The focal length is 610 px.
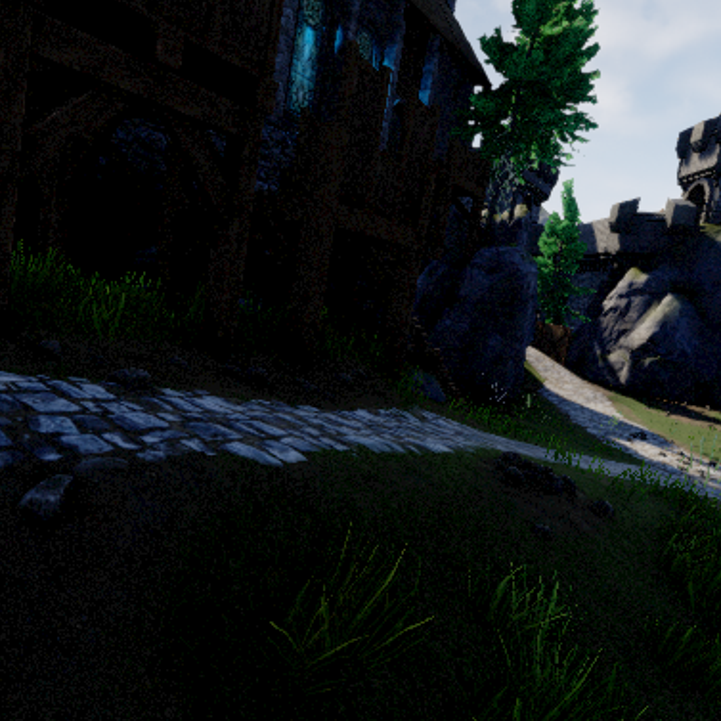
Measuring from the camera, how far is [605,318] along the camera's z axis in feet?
129

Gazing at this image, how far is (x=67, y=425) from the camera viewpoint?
11.8 feet

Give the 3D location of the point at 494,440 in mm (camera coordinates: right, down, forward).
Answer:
(2281, 1384, 10728)

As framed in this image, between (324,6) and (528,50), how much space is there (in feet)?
35.4

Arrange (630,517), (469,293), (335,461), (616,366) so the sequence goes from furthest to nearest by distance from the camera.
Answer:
(616,366) → (469,293) → (630,517) → (335,461)

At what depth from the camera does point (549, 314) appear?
40.6 m

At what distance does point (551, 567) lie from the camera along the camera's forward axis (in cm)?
551

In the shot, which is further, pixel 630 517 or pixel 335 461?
pixel 630 517

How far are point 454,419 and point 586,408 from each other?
681 inches

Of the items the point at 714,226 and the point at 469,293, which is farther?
the point at 714,226

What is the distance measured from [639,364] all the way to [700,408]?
169 inches

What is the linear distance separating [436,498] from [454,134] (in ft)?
80.3

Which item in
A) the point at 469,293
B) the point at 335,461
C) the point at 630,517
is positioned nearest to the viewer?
the point at 335,461

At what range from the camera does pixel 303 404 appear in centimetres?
688

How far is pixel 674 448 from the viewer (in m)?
21.7

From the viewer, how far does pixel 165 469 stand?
11.2 feet

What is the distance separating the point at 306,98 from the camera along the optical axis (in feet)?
61.6

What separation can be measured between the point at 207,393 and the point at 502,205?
52318 mm

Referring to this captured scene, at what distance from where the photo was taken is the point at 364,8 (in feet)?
66.3

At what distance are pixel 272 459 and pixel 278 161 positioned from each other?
575 inches

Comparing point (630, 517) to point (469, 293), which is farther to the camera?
point (469, 293)

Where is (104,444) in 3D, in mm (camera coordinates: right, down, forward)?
(-1506, 494, 3509)

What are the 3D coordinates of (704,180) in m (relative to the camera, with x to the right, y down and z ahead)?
(22.19, -11.66, 40.86)
